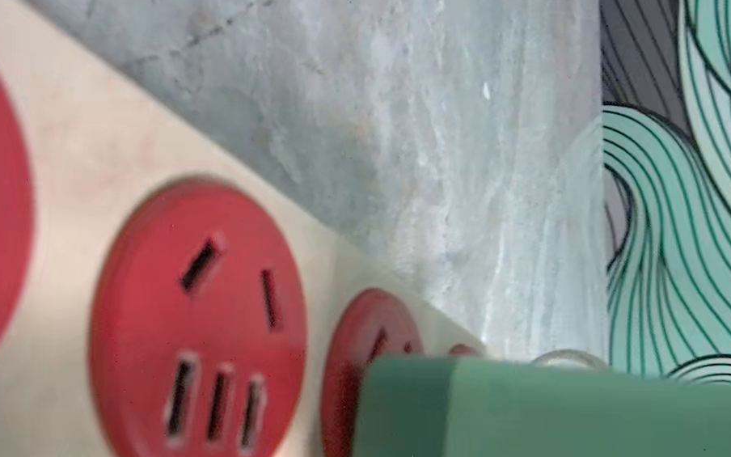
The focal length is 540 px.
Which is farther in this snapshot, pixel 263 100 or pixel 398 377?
pixel 263 100

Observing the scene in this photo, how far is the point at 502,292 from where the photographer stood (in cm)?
29.1

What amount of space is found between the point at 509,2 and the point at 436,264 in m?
0.16

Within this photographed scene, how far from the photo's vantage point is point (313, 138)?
5.91 inches

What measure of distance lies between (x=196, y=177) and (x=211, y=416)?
0.03 metres

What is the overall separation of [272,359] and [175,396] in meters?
0.02

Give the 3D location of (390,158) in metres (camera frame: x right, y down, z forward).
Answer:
(0.006, -0.020, 0.191)

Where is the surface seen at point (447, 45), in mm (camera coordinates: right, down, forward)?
(28, -66, 242)

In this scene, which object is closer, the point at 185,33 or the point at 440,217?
the point at 185,33

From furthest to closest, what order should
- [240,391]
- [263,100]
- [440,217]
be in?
[440,217]
[263,100]
[240,391]

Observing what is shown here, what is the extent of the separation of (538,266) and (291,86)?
243mm

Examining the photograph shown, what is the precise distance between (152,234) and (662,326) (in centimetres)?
61.4

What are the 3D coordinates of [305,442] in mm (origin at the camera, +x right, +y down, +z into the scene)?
(-10, 34, 90)

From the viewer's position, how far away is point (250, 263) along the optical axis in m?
0.08

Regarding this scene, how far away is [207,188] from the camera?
0.07 meters

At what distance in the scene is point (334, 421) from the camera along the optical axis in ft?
0.31

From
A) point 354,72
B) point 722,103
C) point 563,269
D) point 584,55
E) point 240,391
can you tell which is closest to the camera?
point 240,391

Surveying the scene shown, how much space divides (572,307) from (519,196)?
0.424 feet

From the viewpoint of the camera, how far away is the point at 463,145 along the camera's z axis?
0.829 ft

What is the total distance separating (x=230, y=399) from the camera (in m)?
0.07

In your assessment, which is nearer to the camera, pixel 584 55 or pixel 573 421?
pixel 573 421

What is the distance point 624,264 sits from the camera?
0.61 m

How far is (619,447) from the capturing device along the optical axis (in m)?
0.08
